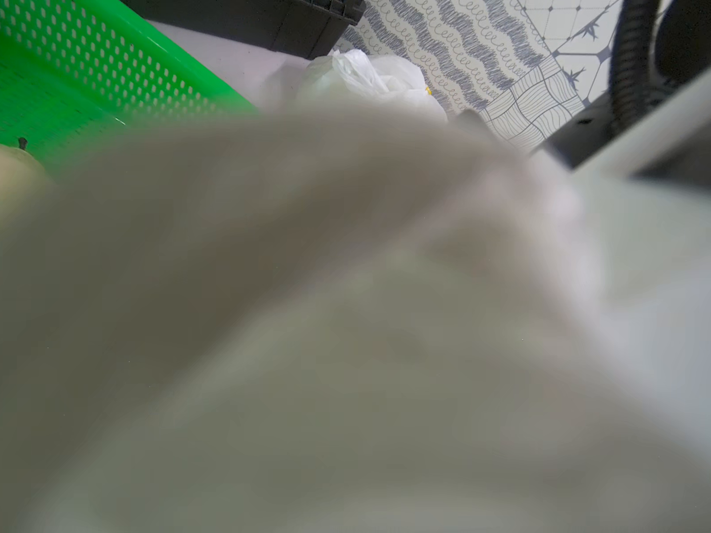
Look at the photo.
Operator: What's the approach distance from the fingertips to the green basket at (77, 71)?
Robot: around 26.4 centimeters
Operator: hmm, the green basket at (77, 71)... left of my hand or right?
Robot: left
